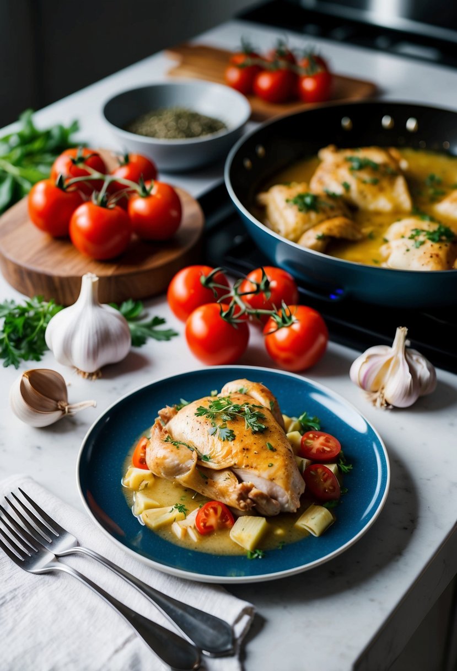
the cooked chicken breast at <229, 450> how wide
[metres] Best guess: 0.086 m.
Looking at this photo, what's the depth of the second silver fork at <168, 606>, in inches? 27.8 in, roughly.
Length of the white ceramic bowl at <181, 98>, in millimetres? Roughly 164 mm at its longest.
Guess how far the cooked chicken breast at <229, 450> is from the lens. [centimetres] 76.0 cm, roughly.
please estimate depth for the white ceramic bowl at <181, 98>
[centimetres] Close to 130.3 cm.
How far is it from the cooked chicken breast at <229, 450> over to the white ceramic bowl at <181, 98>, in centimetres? Roughly 65.6 cm.
